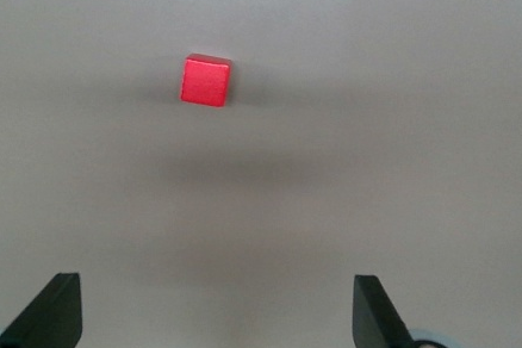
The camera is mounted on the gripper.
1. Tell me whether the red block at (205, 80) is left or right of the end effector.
left
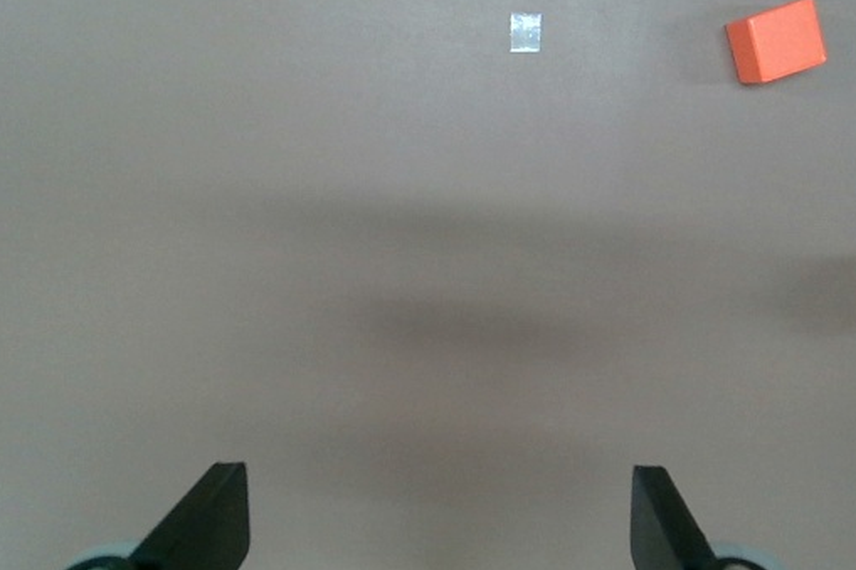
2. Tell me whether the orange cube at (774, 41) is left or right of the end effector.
right
